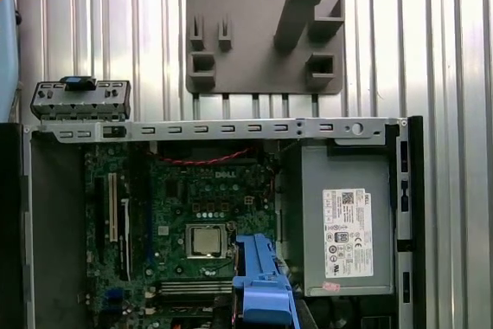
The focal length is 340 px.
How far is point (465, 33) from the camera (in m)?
0.462
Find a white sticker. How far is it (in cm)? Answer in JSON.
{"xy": [347, 207], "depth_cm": 29.9}
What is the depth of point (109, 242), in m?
0.434
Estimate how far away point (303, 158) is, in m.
0.299
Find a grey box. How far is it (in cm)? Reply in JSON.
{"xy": [312, 171], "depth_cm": 29.9}
